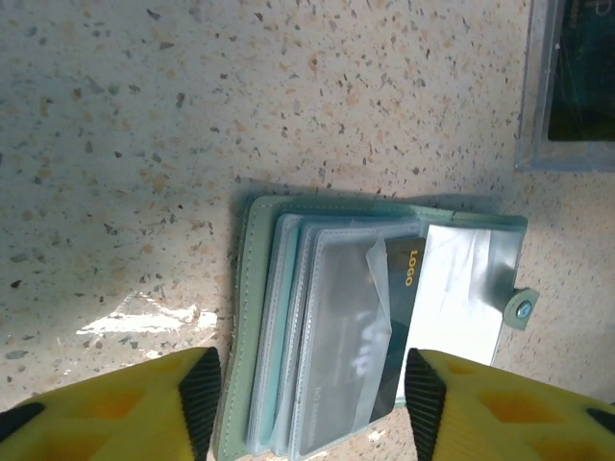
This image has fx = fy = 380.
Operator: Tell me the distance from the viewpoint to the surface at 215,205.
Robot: Roughly 12.0 centimetres.
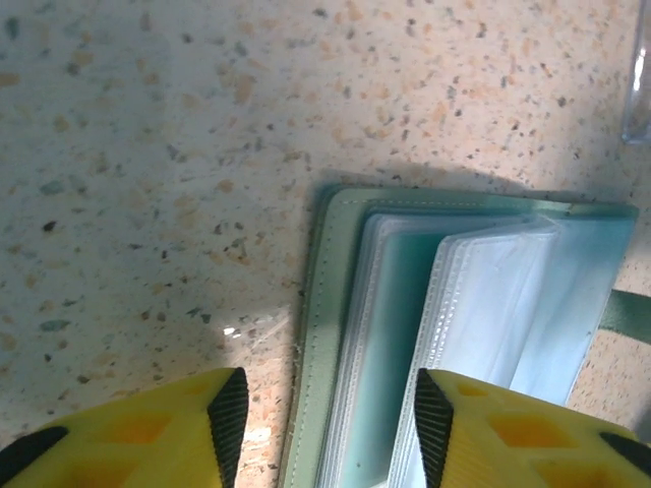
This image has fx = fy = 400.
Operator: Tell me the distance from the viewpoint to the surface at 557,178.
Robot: Roughly 14.3 centimetres.
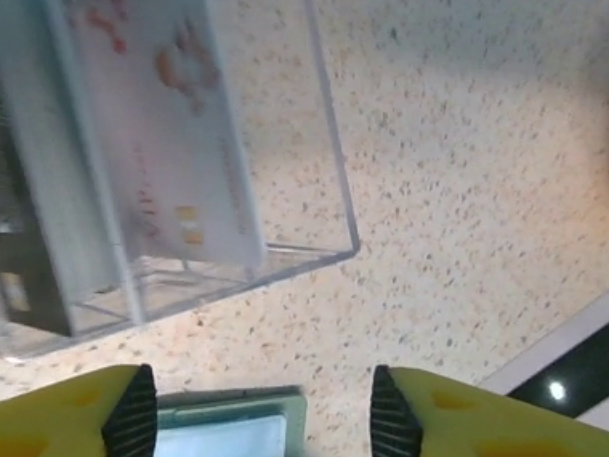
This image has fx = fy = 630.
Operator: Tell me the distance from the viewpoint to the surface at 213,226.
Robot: Roughly 17.1 centimetres.
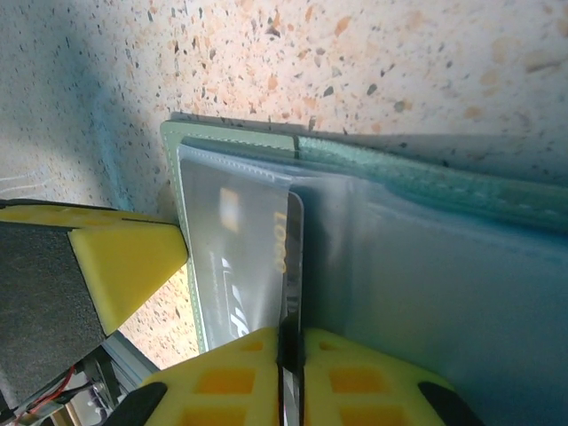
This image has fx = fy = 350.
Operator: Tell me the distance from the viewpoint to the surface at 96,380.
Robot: Roughly 34.0 centimetres.
